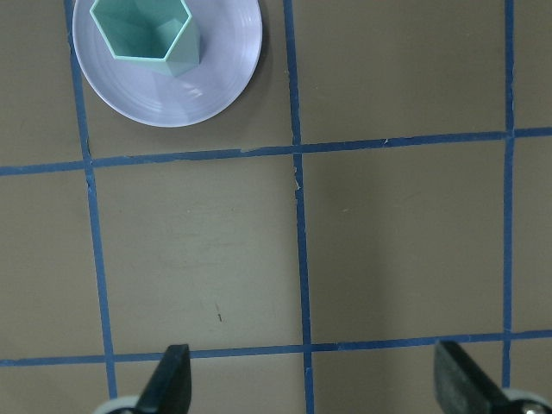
### Determine if the end effector, advanced 0.1 m along its pointing direction, would still be short of the plate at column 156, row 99. Answer yes or no.
yes

### Describe the move, relative to the hand, that would put the fingertips at the cup at column 152, row 34. Use m.
left: 0.154 m / up: 0.216 m / forward: 0.305 m

### Which horizontal and vertical shift centers the end effector on the plate? Use m.
left: 0.151 m / up: 0.146 m

